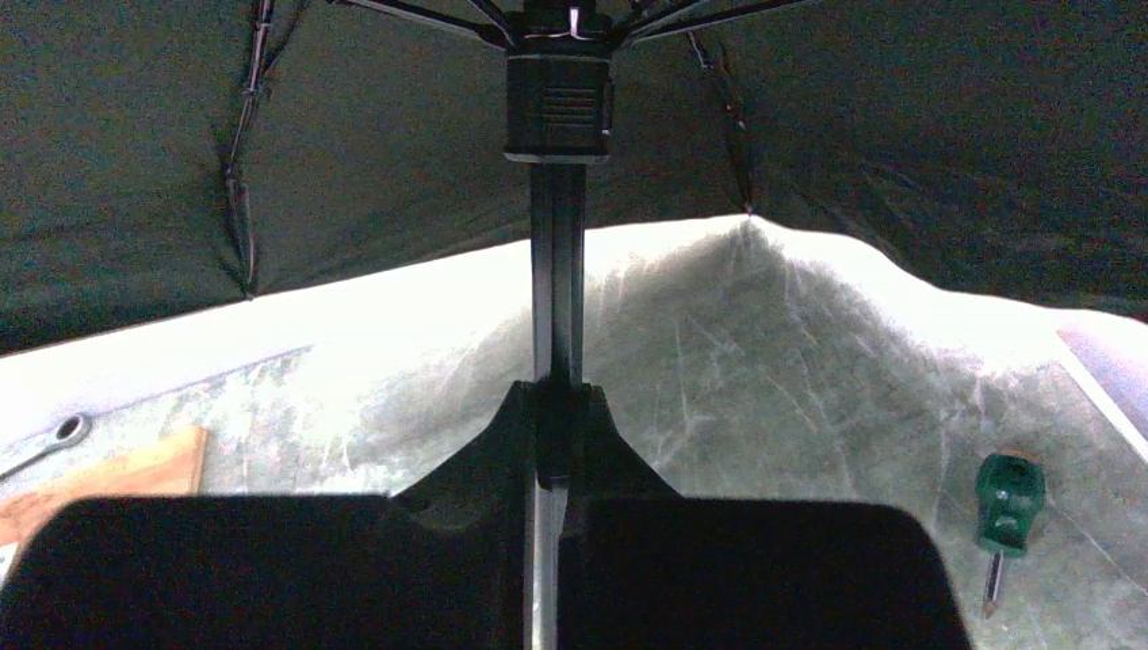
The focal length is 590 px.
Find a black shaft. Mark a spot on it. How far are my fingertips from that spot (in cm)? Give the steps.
Where the fingertips would meet: at (561, 396), depth ≈ 14.9 cm
Black shaft: at (555, 179), depth ≈ 11.5 cm
Forward = object depth - fingertip depth = 11.5 - 14.9 = -3.4 cm
Right of the fingertips ≈ 0.0 cm
Down from the fingertips ≈ -4.7 cm
Straight-line distance = √(forward² + right² + down²) = √((-3.4)² + 0.0² + (-4.7)²) = 5.8 cm
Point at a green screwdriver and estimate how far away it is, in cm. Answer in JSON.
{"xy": [1010, 477], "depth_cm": 34.3}
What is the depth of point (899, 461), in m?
0.393
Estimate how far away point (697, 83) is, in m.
0.464
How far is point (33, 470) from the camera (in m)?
0.591
